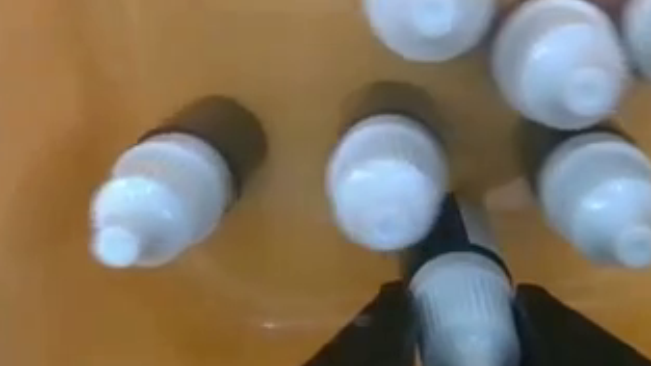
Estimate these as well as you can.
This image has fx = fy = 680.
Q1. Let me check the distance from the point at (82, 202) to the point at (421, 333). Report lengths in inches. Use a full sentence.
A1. The point at (82, 202) and the point at (421, 333) sit about 2.7 inches from each other.

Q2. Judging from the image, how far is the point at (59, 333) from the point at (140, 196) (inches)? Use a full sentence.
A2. The direct distance between the point at (59, 333) and the point at (140, 196) works out to 1.4 inches.

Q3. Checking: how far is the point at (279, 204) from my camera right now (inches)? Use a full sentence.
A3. The depth of the point at (279, 204) is 5.4 inches.

